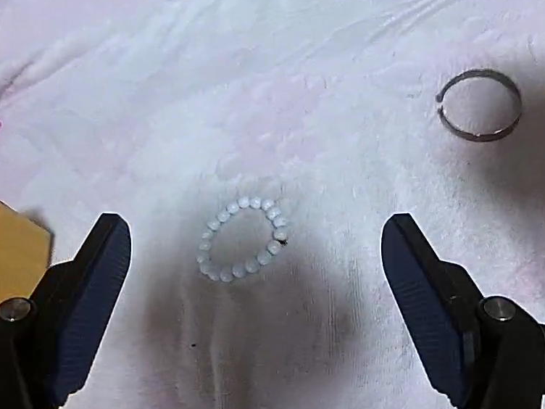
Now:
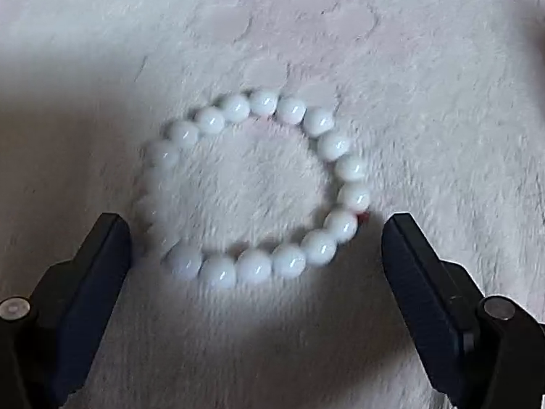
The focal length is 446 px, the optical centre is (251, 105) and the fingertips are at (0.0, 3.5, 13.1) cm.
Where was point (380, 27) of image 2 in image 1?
[304, 143]
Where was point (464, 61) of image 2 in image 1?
[351, 147]
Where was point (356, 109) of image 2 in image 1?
[288, 192]
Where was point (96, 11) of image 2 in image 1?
[174, 177]
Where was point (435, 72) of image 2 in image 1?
[331, 159]
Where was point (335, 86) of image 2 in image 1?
[279, 183]
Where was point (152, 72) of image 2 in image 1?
[201, 200]
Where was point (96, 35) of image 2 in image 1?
[175, 189]
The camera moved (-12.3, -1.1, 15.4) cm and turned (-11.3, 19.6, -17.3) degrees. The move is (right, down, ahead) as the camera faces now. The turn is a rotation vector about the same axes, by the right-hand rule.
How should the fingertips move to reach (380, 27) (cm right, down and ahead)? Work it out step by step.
In image 1: (304, 143)
Lens distortion: small
Corrected for the turn = (304, 143) rotated by (11.3, -19.6, 17.3) degrees = (151, 46)
Disparity in x = 151 − 380 = -229 px
Pixels from centre = 151 − 251 = -100 px
Depth = (focal length × move right − pixels from centre × move ahead) / disparity = (446 × (-12.3) − (-100) × 15.4) / (-229) = (-5485.8 − (-1540)) / (-229) = -3945.8 / (-229) = 17.2 cm
Right of the camera ≈ 5.2 cm
Down from the camera ≈ -3.1 cm
From the fingertips = (right, down, depth) − fingertips = (5.2, -3.1, 17.2) − (0.0, 3.5, 13.1) = (5.2, -6.6, 4.1) cm
Would the fingertips close on that exact spot? no
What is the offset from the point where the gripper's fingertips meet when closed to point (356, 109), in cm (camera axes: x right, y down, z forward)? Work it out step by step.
In image 1: (288, 192)
Lens distortion: small
Corrected for the turn = (288, 192) rotated by (11.3, -19.6, 17.3) degrees = (120, 89)
Disparity in x = 120 − 356 = -236 px
Pixels from centre = 120 − 251 = -131 px
Depth = (focal length × move right − pixels from centre × move ahead) / disparity = (446 × (-12.3) − (-131) × 15.4) / (-236) = (-5485.8 − (-2017.4)) / (-236) = -3468.4 / (-236) = 14.7 cm
Right of the camera = (x − centre x) × depth / focal length = (356 − 251) × 14.7 / 446 = 3.5 cm
Down from the camera = (y − centre y) × depth / focal length = (109 − 105) × 14.7 / 446 = 0.1 cm
From the fingertips = (right, down, depth) − fingertips = (3.5, 0.1, 14.7) − (0.0, 3.5, 13.1) = (3.5, -3.4, 1.6) cm
Would the fingertips close on that exact spot? no
